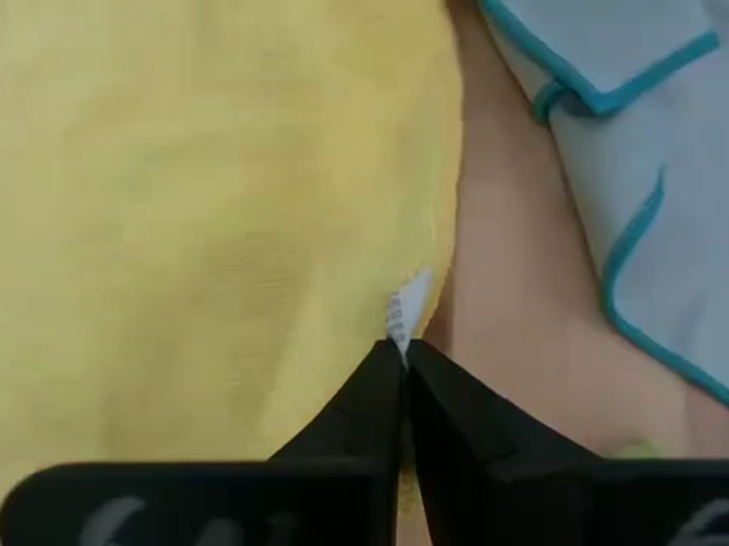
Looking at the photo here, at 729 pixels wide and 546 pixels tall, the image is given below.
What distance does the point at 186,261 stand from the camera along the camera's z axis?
181 millimetres

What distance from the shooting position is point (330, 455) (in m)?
0.059

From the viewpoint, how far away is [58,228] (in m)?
0.181

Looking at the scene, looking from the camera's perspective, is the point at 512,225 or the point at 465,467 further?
the point at 512,225

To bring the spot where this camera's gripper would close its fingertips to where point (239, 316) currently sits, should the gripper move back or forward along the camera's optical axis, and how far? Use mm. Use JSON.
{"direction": "forward", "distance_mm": 66}

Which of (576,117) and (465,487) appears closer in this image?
(465,487)

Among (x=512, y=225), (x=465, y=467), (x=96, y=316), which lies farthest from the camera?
(x=512, y=225)

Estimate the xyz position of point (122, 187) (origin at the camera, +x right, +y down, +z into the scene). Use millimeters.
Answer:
(-93, -33, 187)

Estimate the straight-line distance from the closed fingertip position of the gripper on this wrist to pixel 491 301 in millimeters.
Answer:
88

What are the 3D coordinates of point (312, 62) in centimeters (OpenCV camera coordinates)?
(-2.2, -8.8, 20.5)

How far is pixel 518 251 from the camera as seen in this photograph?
0.194 m

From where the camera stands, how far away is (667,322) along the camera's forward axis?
0.188 meters

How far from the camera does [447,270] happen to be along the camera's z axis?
0.615 feet

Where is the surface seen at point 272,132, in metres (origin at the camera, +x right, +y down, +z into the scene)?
(-0.037, -0.056, 0.197)

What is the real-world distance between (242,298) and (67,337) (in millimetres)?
62

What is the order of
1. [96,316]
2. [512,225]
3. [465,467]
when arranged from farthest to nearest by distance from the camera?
1. [512,225]
2. [96,316]
3. [465,467]

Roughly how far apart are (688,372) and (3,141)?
0.277 meters

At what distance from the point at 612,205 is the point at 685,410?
80 mm

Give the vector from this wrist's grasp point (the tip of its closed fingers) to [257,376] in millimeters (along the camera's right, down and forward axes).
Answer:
(-45, 16, 59)

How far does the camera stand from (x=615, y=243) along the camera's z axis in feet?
0.611

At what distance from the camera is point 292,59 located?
0.673ft

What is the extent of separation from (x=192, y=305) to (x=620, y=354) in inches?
6.28

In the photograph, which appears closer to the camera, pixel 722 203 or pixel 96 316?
pixel 96 316

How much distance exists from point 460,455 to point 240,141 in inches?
6.41

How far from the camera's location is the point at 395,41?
0.214m

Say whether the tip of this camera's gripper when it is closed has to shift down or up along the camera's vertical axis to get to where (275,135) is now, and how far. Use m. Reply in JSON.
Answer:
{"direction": "up", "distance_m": 0.075}

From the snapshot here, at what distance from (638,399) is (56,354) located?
0.685ft
